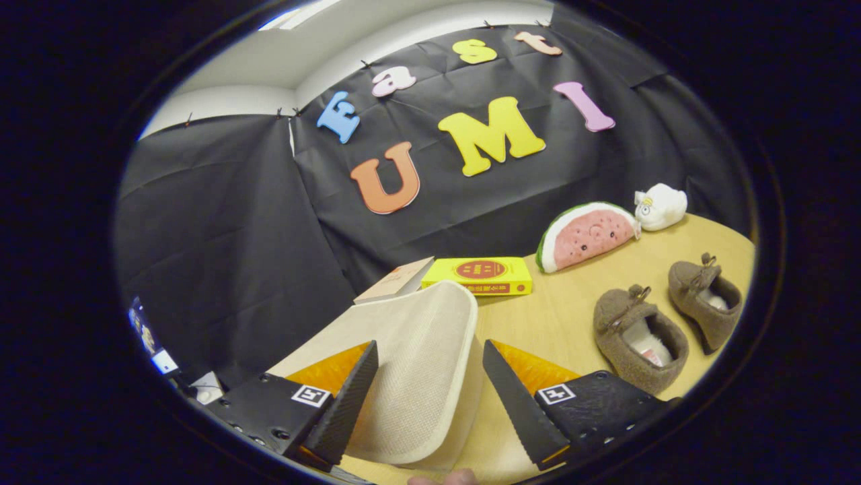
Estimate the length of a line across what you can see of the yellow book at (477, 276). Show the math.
True span ≈ 26.2 cm
Edge pixels: (424, 276), (531, 276)
Span in pixels = 531 − 424 = 107 px
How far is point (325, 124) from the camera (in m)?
0.901
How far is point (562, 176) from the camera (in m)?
0.692
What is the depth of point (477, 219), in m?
0.834
